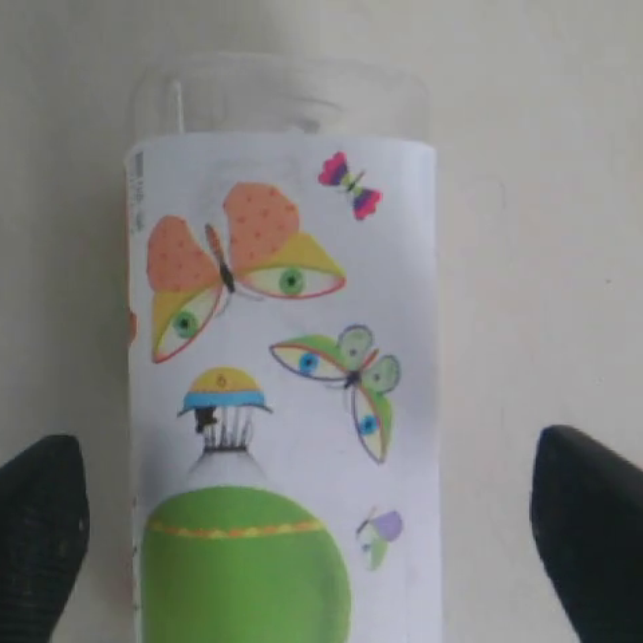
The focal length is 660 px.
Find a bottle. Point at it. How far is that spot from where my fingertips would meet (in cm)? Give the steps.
Where the fingertips would meet: pixel (311, 481), depth ≈ 12.0 cm
Bottle: pixel (277, 308), depth ≈ 11.4 cm
Forward = object depth − fingertip depth = 11.4 − 12.0 = -0.6 cm
Right of the fingertips ≈ -0.6 cm
Down from the fingertips ≈ -3.1 cm
Straight-line distance = √(forward² + right² + down²) = √((-0.6)² + (-0.6)² + (-3.1)²) = 3.2 cm
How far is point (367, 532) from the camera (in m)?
0.117
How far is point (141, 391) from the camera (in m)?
0.120
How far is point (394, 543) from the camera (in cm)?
12.0
